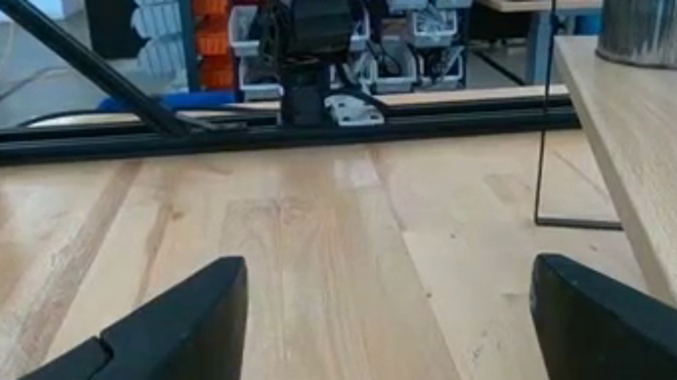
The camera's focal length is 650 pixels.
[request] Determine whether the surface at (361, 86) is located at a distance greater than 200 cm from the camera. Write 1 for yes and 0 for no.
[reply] 0
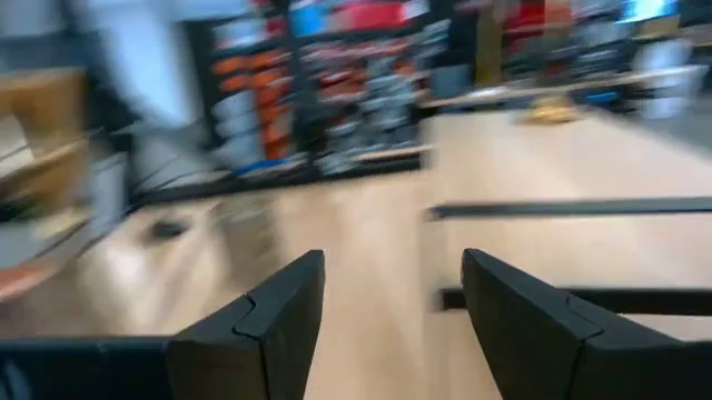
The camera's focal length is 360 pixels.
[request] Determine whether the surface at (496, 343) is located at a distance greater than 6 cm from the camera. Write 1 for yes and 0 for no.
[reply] 1
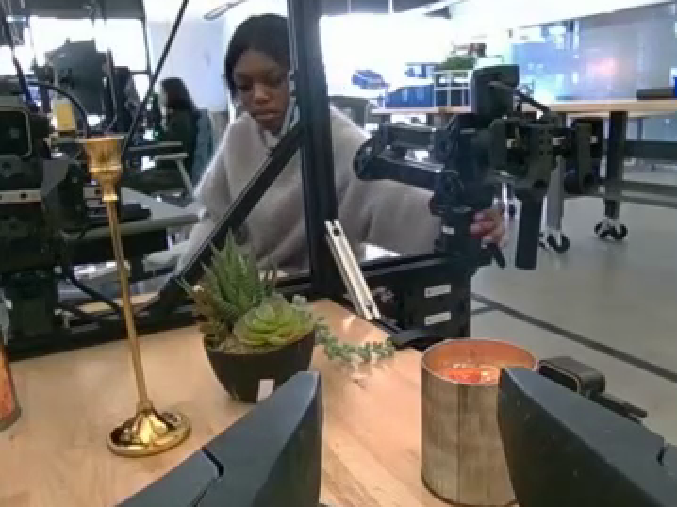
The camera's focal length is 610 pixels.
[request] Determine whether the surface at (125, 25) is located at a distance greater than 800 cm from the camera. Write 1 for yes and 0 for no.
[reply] 0
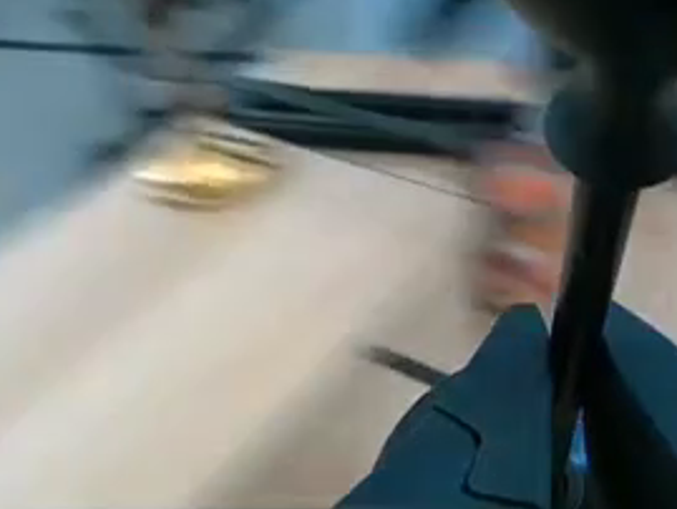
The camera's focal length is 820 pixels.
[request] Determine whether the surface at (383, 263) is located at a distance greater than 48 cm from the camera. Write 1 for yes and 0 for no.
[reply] 0
